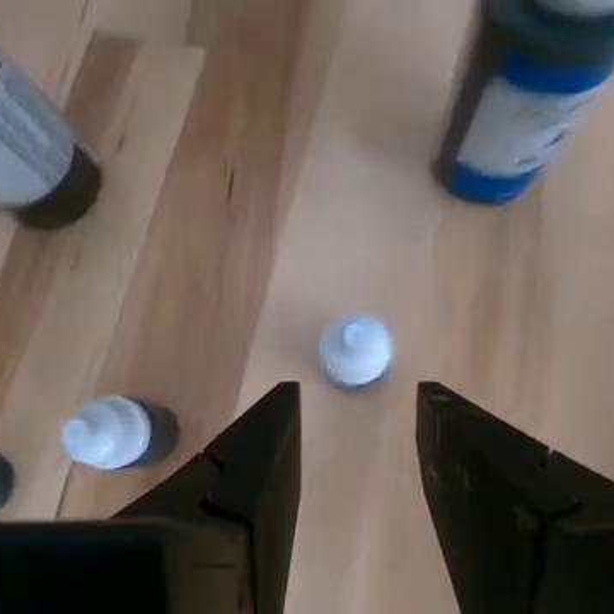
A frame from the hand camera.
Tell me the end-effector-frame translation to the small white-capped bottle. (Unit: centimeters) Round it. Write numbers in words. left: zero centimetres, up: zero centimetres, forward: two centimetres
